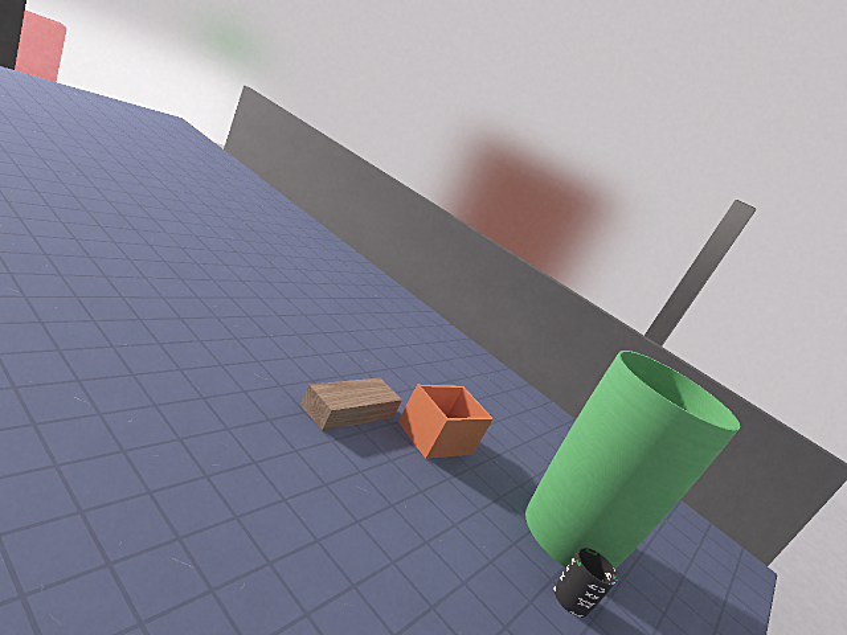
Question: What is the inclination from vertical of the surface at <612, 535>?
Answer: 4°

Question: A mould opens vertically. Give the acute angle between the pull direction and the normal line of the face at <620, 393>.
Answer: 90°

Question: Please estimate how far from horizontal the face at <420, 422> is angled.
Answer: 90°

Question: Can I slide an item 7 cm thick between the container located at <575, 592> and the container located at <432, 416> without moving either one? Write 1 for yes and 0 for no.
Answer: 1

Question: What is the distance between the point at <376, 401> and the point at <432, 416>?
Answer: 6 cm

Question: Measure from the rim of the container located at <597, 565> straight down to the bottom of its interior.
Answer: 4 cm

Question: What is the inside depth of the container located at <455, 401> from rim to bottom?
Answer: 5 cm

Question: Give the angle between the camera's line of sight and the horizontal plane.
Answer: 20°

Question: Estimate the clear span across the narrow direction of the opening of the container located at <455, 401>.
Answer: 5 cm

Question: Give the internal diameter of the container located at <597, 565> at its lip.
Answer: 3 cm

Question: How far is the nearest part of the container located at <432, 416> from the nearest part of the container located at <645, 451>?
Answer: 7 cm

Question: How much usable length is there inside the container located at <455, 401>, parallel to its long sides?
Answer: 6 cm

